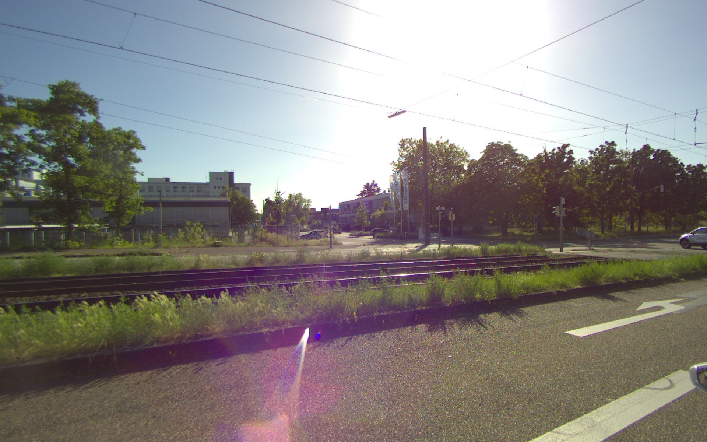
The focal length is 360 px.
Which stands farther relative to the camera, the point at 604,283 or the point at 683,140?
the point at 683,140

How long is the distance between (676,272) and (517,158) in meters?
39.8

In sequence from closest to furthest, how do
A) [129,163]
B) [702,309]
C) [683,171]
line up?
[702,309], [129,163], [683,171]

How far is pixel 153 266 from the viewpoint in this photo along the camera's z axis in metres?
10.8

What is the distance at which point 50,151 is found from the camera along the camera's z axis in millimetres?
20025

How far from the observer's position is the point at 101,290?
24.6 ft

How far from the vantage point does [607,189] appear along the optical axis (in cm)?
5256

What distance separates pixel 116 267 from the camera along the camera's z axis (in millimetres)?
10375

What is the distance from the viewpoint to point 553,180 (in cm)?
4599

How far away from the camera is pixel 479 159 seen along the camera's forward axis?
50473 millimetres

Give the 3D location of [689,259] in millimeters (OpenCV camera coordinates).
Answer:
(11185, 1142, 12157)

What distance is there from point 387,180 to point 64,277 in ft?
178

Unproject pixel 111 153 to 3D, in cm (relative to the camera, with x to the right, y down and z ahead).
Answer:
(-1531, -422, 2267)

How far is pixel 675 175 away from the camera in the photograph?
64.7 meters

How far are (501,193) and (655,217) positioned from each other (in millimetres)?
41538

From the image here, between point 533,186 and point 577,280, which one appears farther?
point 533,186

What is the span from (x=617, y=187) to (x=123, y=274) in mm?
60143

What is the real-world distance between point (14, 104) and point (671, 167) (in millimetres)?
88686

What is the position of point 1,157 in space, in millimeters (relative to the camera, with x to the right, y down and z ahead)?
(-17810, -3215, 18186)

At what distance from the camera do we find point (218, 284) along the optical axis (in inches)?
332

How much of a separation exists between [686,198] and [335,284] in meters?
80.5

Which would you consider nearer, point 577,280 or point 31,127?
point 577,280

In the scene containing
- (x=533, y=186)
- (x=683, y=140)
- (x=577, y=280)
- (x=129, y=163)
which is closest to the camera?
(x=577, y=280)
